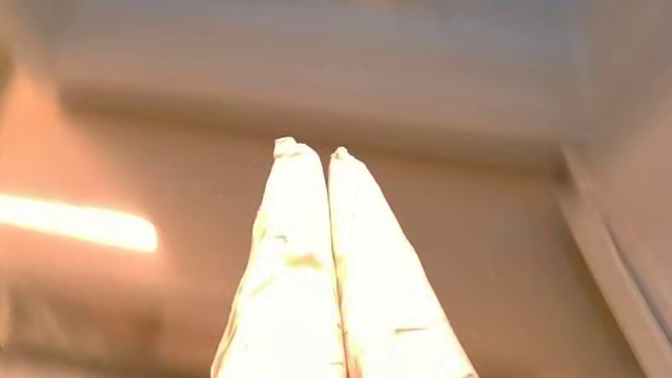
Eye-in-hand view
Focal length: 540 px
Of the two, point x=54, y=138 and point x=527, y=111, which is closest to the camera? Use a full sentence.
Of point x=54, y=138 and point x=527, y=111, the camera is closer to point x=527, y=111.
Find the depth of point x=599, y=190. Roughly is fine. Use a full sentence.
From the lens, point x=599, y=190 is about 27 centimetres away.
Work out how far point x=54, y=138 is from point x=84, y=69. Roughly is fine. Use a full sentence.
In the real scene, point x=54, y=138 and point x=84, y=69 are separated by 6 centimetres, point to point.
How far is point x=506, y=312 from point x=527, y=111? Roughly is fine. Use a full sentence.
Measured point to point, point x=506, y=312 and point x=527, y=111 are 11 centimetres apart.
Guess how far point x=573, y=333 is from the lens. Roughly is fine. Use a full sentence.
The range from the camera to point x=573, y=333 is 30 centimetres.
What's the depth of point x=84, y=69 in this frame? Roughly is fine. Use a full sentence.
From the viewpoint of this photo, point x=84, y=69 is 33 centimetres away.
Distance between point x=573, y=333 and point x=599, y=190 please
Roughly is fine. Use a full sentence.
The estimated distance from point x=599, y=190 to point x=573, y=333 is 8 centimetres.
